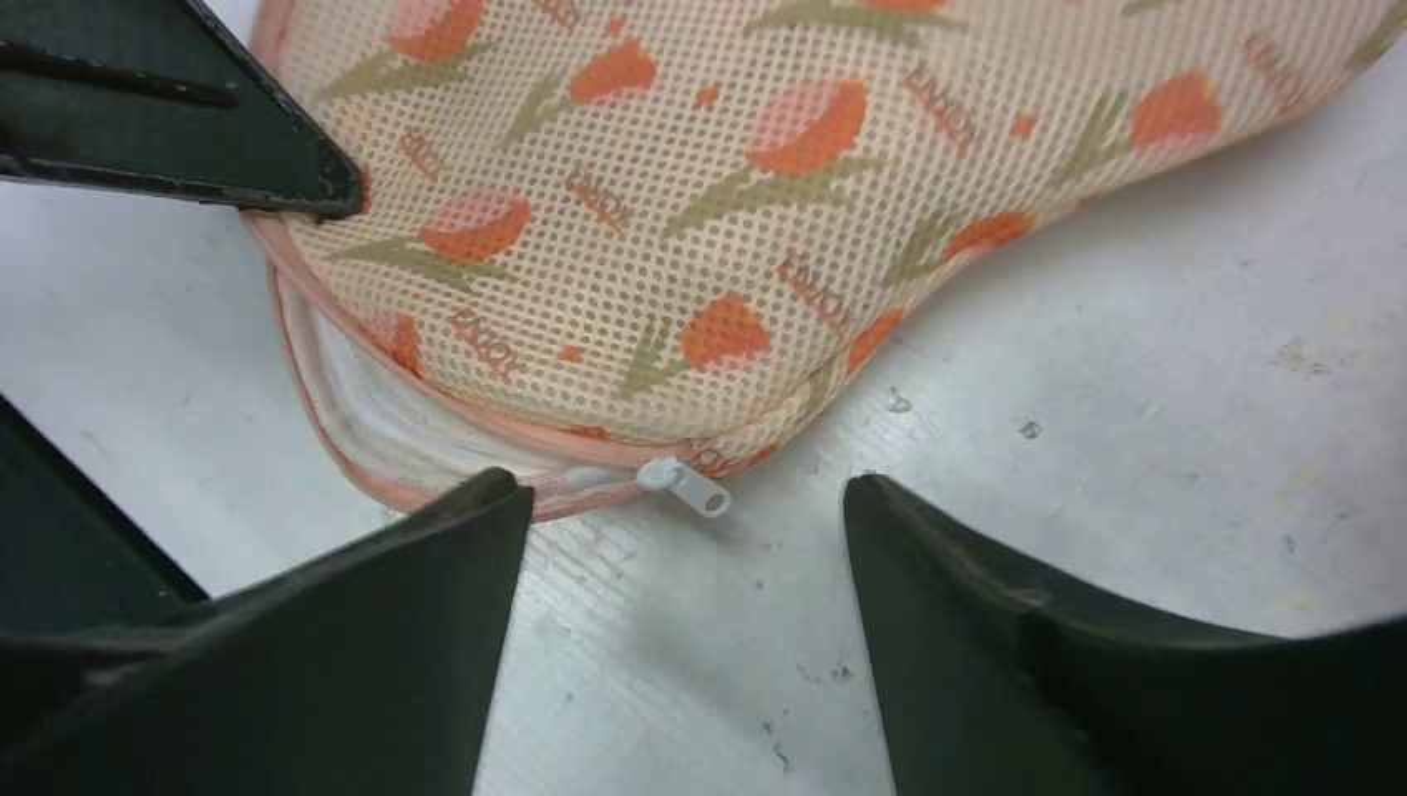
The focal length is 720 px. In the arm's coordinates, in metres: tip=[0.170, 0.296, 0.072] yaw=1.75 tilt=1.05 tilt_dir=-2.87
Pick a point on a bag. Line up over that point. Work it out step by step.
Bag: at (686, 183)
Going straight down, the gripper lands at: (709, 493)
Error right in the image ≈ -0.002 m
Error up in the image ≈ 0.074 m
Image right, in the arm's axes = (cos(yaw), sin(yaw)) = (cos(1.75), sin(1.75)) = (-0.178, 0.984)
Image up, in the arm's axes = (-sin(yaw), cos(yaw)) = (-0.984, -0.178)
Move = error right × image right + error up × image up = -0.002 × (-0.178, 0.984) + 0.074 × (-0.984, -0.178) = (-0.072, -0.015) m
Goal = tip + move = (0.170, 0.296) + (-0.072, -0.015) = (0.098, 0.281) m
Distance to move = √((-0.072)² + (-0.015)²) = 0.074 m
Lined up to begin with (within 0.02 m)? 0.074 ≥ 0.02, so no
